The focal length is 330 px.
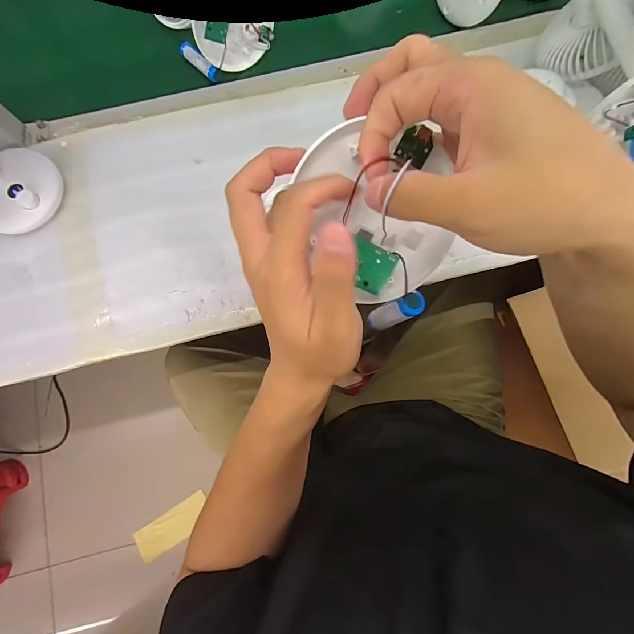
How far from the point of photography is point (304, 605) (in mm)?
201

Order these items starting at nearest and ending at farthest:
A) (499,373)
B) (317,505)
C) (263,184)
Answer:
(263,184) < (317,505) < (499,373)

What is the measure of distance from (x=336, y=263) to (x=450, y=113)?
81 millimetres

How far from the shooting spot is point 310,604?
0.200 m

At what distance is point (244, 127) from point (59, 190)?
246 millimetres

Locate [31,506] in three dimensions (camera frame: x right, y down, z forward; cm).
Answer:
(-97.8, 65.0, 112.0)

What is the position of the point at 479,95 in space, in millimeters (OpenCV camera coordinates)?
(65, -89, 131)

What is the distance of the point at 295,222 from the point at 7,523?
4.977 ft

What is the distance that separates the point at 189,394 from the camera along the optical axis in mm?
589

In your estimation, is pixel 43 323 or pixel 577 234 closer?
pixel 577 234

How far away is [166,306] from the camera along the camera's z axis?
38.5 cm

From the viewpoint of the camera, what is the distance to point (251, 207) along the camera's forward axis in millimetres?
185

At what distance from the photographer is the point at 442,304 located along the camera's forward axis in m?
0.617

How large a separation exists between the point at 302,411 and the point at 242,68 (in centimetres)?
49.5

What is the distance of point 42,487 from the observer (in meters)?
1.140

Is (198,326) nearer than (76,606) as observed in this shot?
Yes

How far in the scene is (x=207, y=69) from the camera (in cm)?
45.7

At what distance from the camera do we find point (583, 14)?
0.365 m

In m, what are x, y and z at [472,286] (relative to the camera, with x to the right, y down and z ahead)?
(0.279, -0.055, 0.586)

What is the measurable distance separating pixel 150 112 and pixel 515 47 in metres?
0.518

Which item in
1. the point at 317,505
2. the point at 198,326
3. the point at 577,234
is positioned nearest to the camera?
the point at 577,234

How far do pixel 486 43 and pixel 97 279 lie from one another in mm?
623

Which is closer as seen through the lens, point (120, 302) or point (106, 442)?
point (120, 302)
